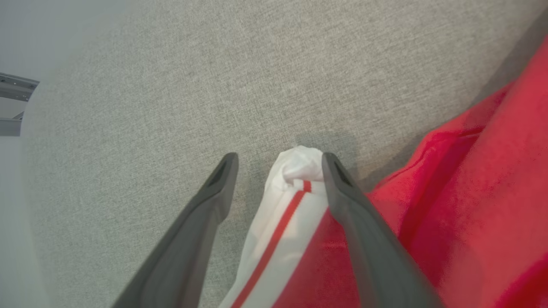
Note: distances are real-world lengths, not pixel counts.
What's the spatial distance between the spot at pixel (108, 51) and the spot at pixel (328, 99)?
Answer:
Approximately 210 millimeters.
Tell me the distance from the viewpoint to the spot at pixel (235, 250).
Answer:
144 millimeters or so.
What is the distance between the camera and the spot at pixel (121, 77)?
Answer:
The spot at pixel (121, 77) sits about 183 millimeters away.
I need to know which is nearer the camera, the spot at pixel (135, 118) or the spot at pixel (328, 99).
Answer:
Should be the spot at pixel (328, 99).
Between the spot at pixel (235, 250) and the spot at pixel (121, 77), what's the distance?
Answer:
It comes to 177 millimeters.
